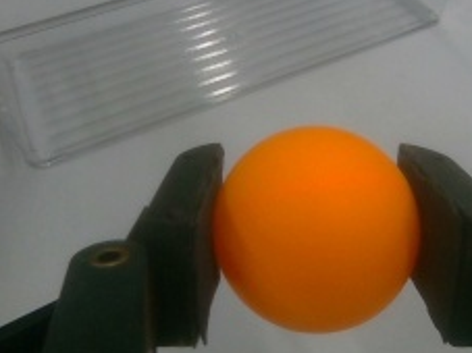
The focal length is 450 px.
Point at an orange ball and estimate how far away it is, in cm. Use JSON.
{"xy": [315, 221], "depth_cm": 6.5}
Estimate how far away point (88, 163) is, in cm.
21.8
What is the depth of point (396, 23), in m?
0.28
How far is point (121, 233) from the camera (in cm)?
19.4
